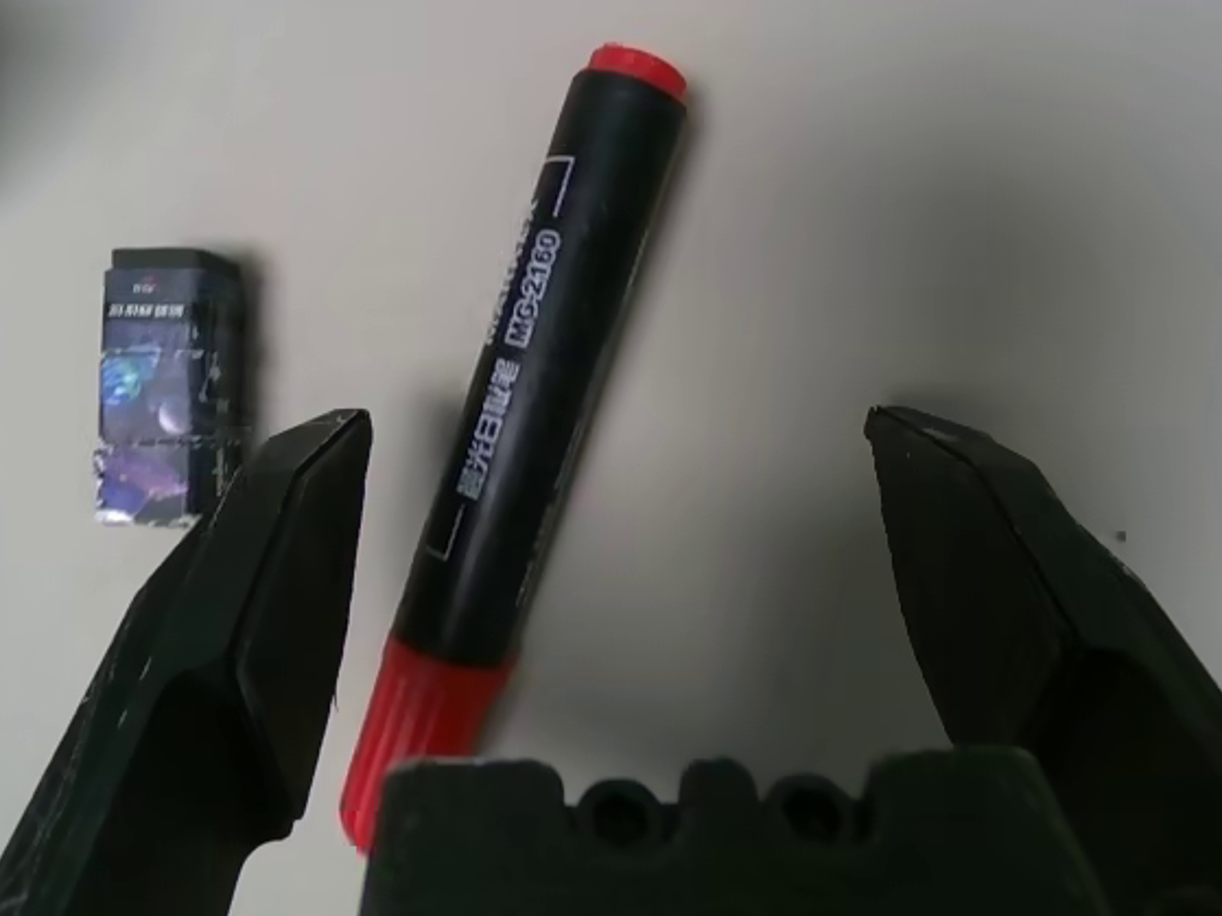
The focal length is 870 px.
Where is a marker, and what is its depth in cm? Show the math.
Pixel: (547, 370)
Endpoints: (458, 438), (576, 477)
Apparent size = sqrt((576 - 458)**2 + (477 - 438)**2) = 124 px
Real size ~ 1.9 cm
Distance = focal length * real size / apparent size = 870 * 1.9 / 124 = 13.3 cm
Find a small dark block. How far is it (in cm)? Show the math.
Pixel: (169, 390)
Endpoints: (170, 525), (183, 250)
Apparent size = sqrt((183 - 170)**2 + (525 - 250)**2) = 275 px
Real size ~ 4.2 cm
Distance = focal length * real size / apparent size = 870 * 4.2 / 275 = 13.3 cm
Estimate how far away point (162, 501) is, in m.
0.129
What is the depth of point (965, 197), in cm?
12.9
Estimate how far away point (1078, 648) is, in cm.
7.5
